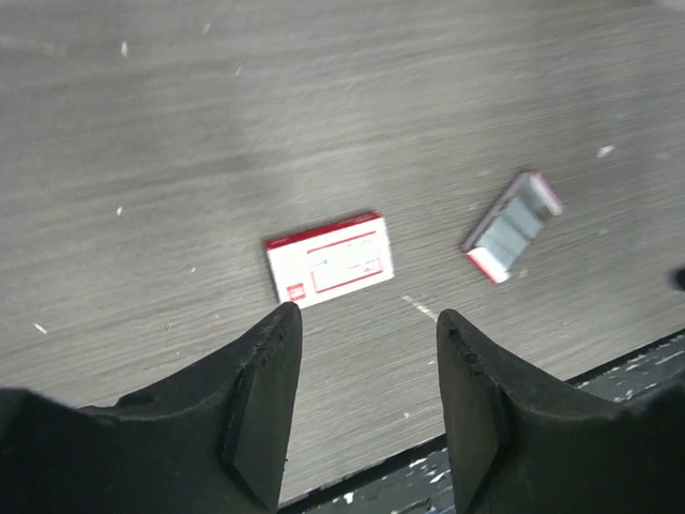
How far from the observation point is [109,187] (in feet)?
0.74

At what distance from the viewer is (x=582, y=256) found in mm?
346

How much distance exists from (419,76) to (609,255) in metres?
0.22

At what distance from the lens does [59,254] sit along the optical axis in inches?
8.91

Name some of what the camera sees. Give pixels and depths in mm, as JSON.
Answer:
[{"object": "small red-edged tray", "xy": [512, 226], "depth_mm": 302}, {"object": "white-and-red packet", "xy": [330, 257], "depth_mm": 260}]

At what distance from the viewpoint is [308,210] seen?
0.856 ft

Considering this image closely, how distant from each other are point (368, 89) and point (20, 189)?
173 millimetres

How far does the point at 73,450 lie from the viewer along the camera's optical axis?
0.139 ft

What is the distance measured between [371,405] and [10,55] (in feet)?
0.89

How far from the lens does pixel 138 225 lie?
9.21 inches

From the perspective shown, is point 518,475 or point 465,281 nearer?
point 518,475

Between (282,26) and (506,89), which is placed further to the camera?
(506,89)

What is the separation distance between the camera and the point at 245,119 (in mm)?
236

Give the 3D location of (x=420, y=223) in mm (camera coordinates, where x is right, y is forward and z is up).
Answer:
(49, 288, 21)

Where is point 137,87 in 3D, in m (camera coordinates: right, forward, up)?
(-0.093, 0.216, 0.077)

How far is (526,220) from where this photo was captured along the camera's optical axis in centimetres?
30.4

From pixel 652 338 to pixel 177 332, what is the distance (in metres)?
0.41

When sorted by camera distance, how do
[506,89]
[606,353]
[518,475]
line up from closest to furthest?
[518,475] < [506,89] < [606,353]
